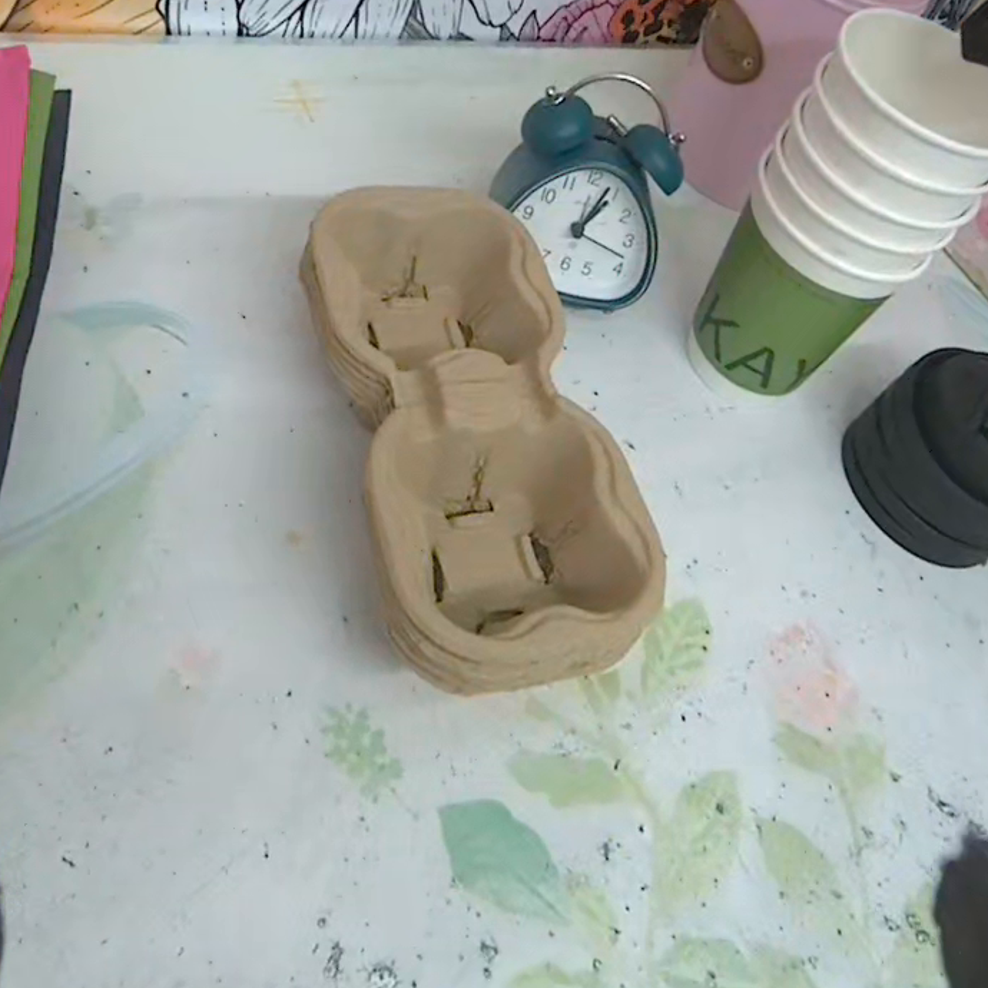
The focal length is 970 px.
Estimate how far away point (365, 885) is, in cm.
32.4
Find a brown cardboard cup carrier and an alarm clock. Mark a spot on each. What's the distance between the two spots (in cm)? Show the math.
Brown cardboard cup carrier: at (503, 504), depth ≈ 40.2 cm
Alarm clock: at (579, 176), depth ≈ 47.1 cm
Gap across the image ≈ 14.5 cm
Depth gap = 47.1 − 40.2 = 6.9 cm
Straight-line distance = √(gap across the image² + depth gap²) = √(14.5² + 6.9²) = 16.1 cm
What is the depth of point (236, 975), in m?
0.299
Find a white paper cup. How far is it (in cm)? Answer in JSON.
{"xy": [942, 122], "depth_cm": 38.8}
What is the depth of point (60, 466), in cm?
38.3
